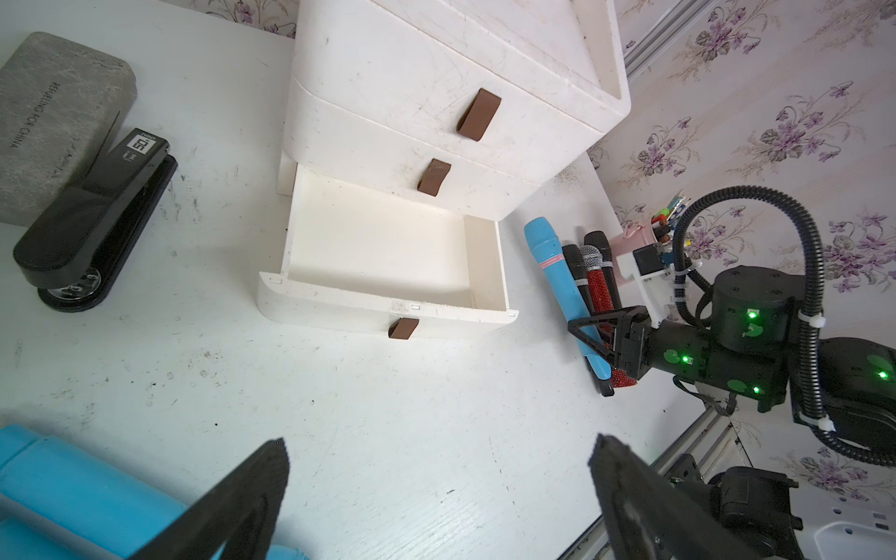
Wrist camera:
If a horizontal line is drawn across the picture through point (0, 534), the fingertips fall above it.
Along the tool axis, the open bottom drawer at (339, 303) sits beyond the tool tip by 16.9 cm.
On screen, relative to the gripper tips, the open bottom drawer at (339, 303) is higher.
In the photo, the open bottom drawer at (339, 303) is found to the left of the gripper.
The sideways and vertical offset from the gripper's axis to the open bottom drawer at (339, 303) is 8.9 cm to the left and 5.4 cm down.
